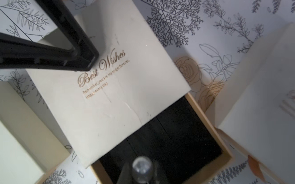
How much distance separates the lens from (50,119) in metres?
0.14

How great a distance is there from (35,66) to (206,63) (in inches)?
5.36

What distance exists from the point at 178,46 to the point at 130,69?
0.06 m

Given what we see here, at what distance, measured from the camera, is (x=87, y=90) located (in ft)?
0.35

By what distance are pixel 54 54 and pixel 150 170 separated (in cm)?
8.2

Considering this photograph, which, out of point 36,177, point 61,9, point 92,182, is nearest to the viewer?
point 61,9

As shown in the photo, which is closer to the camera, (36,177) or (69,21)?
(69,21)

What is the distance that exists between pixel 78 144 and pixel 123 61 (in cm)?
6.4

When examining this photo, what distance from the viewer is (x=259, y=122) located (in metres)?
0.11

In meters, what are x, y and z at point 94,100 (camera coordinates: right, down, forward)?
(-0.039, 0.005, 0.107)

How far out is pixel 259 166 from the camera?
0.13 m

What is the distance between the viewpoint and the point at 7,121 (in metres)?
0.11

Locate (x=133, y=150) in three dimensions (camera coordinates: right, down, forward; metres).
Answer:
(-0.011, 0.044, 0.123)

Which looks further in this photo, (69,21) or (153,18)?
(153,18)

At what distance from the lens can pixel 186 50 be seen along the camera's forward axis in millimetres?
146

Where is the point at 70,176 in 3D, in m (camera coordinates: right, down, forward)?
(-0.071, 0.073, 0.139)

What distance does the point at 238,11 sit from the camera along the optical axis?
5.84 inches

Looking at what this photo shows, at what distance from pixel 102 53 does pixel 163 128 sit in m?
0.07

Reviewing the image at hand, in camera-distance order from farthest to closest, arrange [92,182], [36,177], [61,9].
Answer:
1. [92,182]
2. [36,177]
3. [61,9]

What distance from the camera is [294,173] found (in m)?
0.11

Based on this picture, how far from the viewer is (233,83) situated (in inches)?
5.17

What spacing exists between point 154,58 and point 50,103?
8.1 cm
